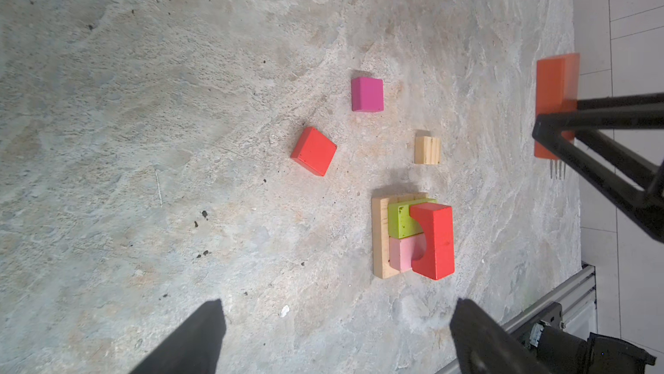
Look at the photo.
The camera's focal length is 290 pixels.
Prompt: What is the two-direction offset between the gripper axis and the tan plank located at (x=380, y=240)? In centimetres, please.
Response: To line the gripper up with the tan plank located at (x=380, y=240) in its own frame, it should move 4.5 centimetres to the right and 12.0 centimetres down.

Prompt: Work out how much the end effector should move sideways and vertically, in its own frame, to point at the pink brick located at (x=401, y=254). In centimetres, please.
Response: In the gripper frame, pointing the fingers straight at the pink brick located at (x=401, y=254) calls for a shift of 6.4 centimetres to the right and 12.6 centimetres down.

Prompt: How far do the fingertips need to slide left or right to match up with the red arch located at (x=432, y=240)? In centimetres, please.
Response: It's 9.0 centimetres to the right.

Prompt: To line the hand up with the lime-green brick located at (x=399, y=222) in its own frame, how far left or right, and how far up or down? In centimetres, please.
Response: Move the gripper 6.2 centimetres to the right and 10.0 centimetres down.

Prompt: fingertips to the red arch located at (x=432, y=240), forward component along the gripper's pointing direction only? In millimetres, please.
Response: 141 millimetres forward.

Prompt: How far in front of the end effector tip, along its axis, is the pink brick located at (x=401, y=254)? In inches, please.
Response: Roughly 5.8 inches.

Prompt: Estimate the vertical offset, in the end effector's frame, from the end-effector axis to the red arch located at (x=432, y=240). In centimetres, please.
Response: The TCP, moving up or down in the gripper frame to center on the red arch located at (x=432, y=240), needs to go 10.3 centimetres down.

